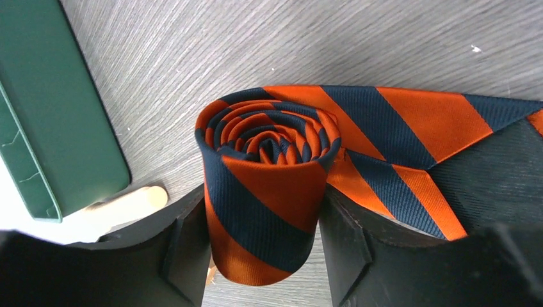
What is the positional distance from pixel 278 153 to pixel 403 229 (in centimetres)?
6.5

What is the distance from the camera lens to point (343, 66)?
139 mm

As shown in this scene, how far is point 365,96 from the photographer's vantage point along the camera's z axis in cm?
13.1

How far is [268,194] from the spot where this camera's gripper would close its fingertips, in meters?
0.05

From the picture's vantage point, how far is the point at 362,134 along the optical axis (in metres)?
0.14

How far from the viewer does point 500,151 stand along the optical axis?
10.6cm

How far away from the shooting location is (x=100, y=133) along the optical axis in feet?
1.05

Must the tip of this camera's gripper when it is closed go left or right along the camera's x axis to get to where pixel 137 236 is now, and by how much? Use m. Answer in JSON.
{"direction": "left", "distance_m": 0.034}

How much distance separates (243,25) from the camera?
0.17m

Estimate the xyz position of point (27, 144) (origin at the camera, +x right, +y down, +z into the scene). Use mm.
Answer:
(-236, -9, 265)

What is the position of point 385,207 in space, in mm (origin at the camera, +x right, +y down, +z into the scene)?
(60, 28, 144)

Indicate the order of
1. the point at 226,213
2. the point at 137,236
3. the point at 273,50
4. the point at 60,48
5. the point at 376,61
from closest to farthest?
the point at 137,236 < the point at 226,213 < the point at 376,61 < the point at 273,50 < the point at 60,48

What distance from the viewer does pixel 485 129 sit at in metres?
0.11

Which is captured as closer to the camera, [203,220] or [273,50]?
[203,220]

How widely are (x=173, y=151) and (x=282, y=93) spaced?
0.16 meters

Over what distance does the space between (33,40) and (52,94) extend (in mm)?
58

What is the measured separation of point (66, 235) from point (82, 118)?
0.35m

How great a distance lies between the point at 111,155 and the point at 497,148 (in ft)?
1.16

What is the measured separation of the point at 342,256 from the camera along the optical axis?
0.328 feet

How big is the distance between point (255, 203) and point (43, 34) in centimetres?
34.0

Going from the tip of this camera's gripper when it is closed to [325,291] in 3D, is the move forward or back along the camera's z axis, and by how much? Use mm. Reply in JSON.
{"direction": "forward", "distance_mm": 49}

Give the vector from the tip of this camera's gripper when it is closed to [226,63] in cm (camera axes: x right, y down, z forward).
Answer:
(-2.7, -8.0, 3.7)

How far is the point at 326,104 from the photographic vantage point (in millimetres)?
142

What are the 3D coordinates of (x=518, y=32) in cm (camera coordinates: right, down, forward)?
(8.7, -4.3, 9.7)

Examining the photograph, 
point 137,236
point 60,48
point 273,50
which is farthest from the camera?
point 60,48

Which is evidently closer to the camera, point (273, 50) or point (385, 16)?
point (385, 16)

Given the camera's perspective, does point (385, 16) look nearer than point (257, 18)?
Yes
